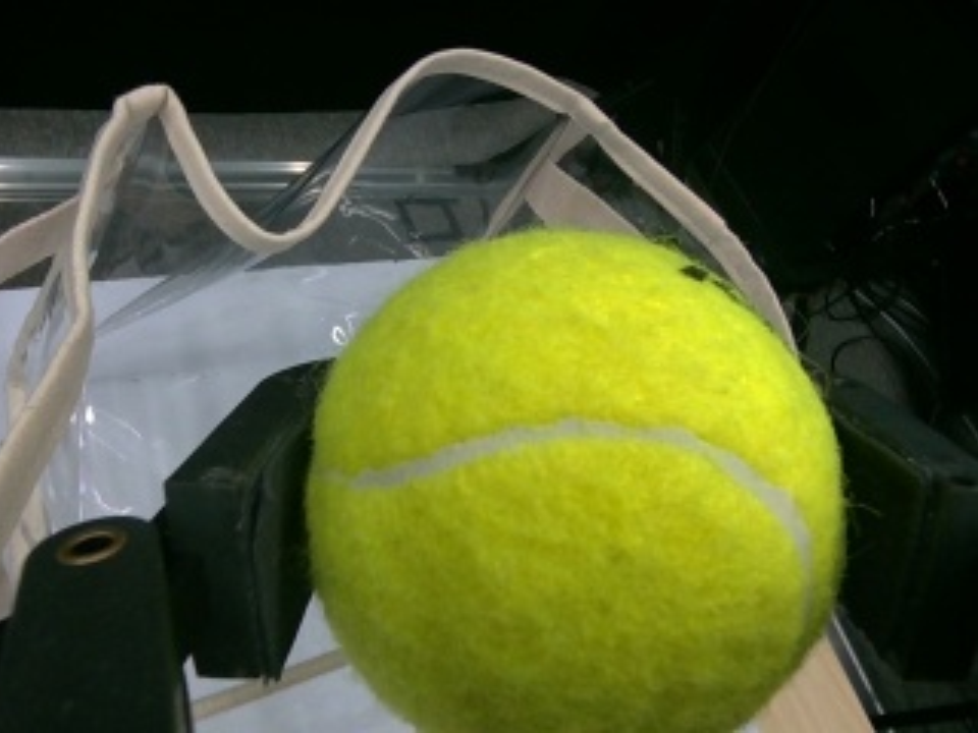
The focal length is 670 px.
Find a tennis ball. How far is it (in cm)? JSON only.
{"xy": [576, 477], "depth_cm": 6.0}
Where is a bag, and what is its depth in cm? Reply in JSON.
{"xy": [136, 355], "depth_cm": 36.5}
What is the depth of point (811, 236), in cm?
149.5
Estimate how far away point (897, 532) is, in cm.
7.3
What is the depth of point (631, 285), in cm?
7.0
